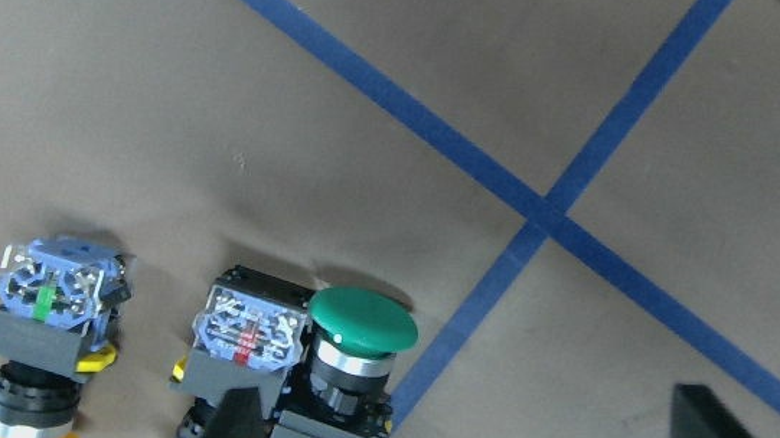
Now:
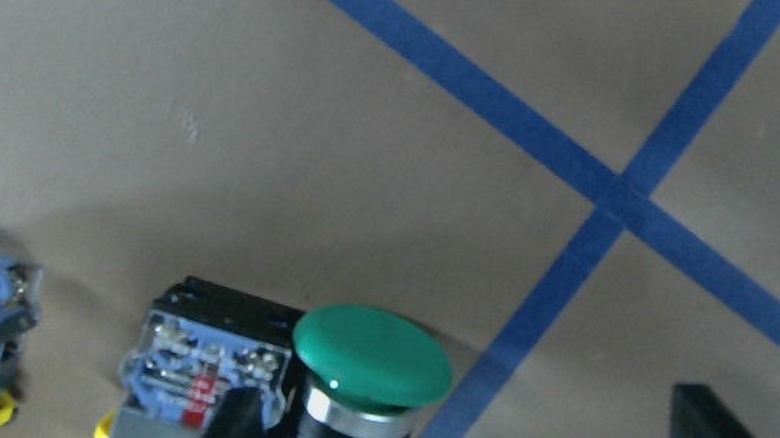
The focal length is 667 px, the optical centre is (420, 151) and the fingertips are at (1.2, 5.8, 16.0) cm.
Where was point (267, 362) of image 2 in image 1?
[291, 322]
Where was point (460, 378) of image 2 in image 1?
[429, 341]
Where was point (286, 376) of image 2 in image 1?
[303, 332]
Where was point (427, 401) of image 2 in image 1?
[401, 349]
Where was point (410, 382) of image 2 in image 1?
[389, 337]
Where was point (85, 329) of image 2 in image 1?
[165, 300]
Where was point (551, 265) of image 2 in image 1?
[495, 262]
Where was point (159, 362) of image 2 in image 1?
[219, 320]
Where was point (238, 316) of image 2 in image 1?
[272, 291]
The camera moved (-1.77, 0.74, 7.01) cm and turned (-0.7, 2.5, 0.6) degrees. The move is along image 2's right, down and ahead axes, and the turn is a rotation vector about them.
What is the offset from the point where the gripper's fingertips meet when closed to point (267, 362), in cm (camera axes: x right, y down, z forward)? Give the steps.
Match in image 1: (291, 322)
Lens distortion: small
With the camera's turn undone = (291, 322) rotated by (0.7, -2.5, -0.6) degrees = (263, 316)
Parallax in y = 316 − 362 = -46 px
Pixels from centre = 316 − 151 = 165 px
Depth = (focal length × move down − pixels from centre × move ahead) ÷ parallax = (667 × 0.74 − 165 × 7.01) ÷ (-46) = (493.58 − 1156.65) ÷ (-46) = -663.07 ÷ (-46) = 14.4 cm
Right of the camera = (x − centre x) × depth ÷ focal length = (267 − 420) × 14.4 ÷ 667 = -3.3 cm
Down from the camera = (y − centre y) × depth ÷ focal length = (362 − 151) × 14.4 ÷ 667 = 4.6 cm
Offset = (right, down, depth) − fingertips = (-3.3, 4.6, 14.4) − (1.2, 5.8, 16.0) = (-4.5, -1.2, -1.6) cm
Between the fingers? maybe
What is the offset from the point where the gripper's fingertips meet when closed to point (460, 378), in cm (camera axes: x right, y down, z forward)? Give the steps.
Match in image 1: (429, 341)
Lens distortion: small
With the camera's turn undone = (429, 341) rotated by (0.7, -2.5, -0.6) degrees = (402, 332)
Parallax in x = 402 − 460 = -58 px
Pixels from centre = 402 − 420 = -18 px
Depth = (focal length × move right − pixels from centre × move ahead) ÷ parallax = (667 × (-1.77) − (-18) × 7.01) ÷ (-58) = (-1180.59 − (-126.18)) ÷ (-58) = -1054.41 ÷ (-58) = 18.2 cm
Right of the camera = (x − centre x) × depth ÷ focal length = (460 − 420) × 18.2 ÷ 667 = 1.1 cm
Down from the camera = (y − centre y) × depth ÷ focal length = (378 − 151) × 18.2 ÷ 667 = 6.2 cm
Offset = (right, down, depth) − fingertips = (1.1, 6.2, 18.2) − (1.2, 5.8, 16.0) = (-0.1, 0.4, 2.2) cm
Between the fingers? no
